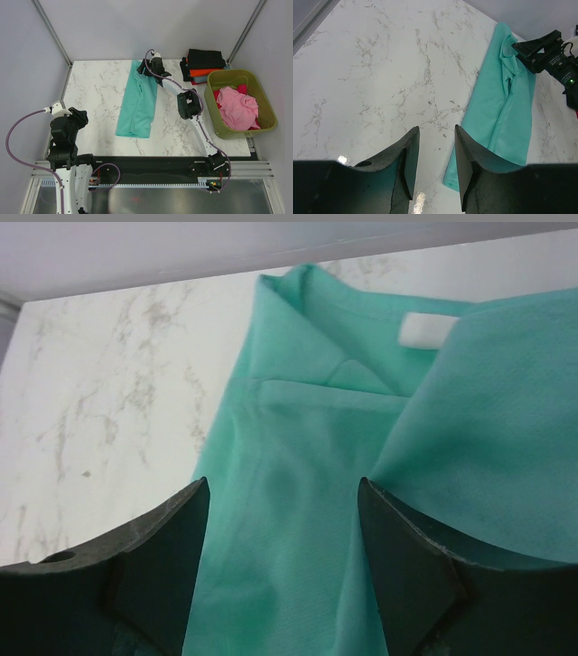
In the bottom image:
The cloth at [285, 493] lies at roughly 6.4 inches from the camera.
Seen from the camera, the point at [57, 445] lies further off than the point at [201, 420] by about 4.0 inches.
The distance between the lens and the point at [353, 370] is 6.4 inches.
